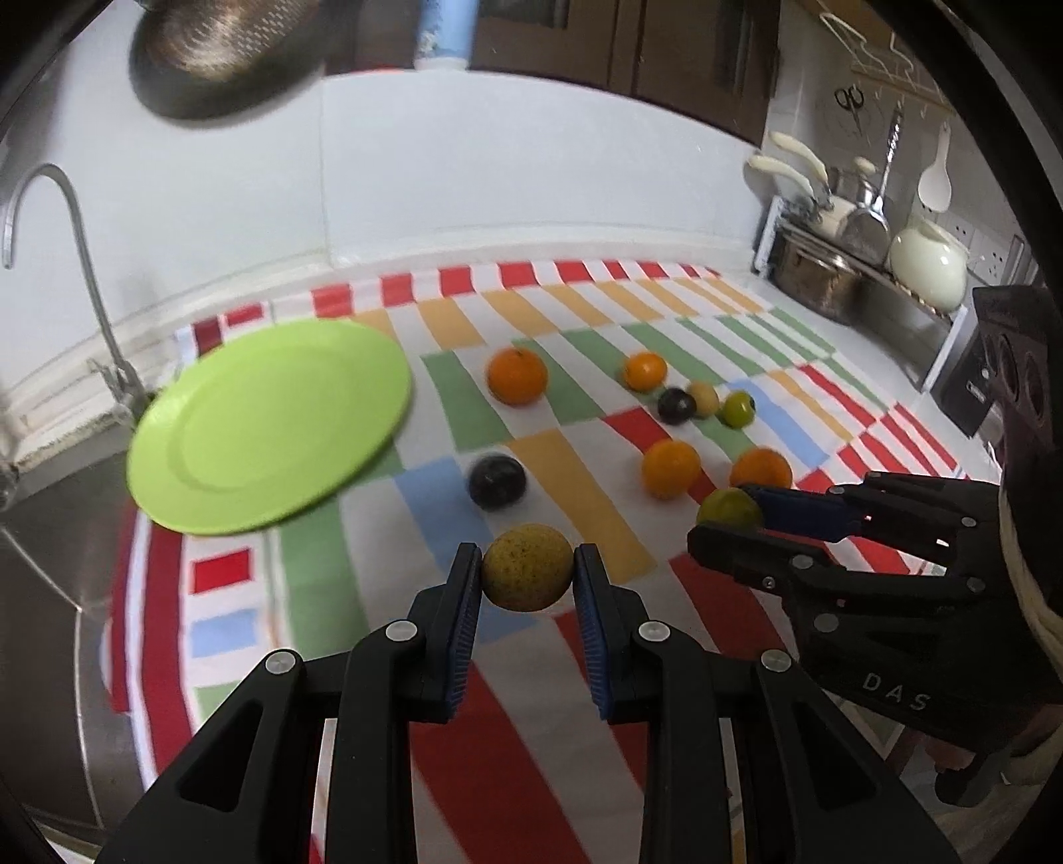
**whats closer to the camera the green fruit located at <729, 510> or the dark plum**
the green fruit

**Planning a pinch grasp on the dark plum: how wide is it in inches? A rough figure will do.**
1 in

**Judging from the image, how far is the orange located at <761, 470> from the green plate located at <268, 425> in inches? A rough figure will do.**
12 in

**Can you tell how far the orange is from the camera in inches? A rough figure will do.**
8 in

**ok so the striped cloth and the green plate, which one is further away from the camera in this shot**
the green plate

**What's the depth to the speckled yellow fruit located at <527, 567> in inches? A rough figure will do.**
4 in

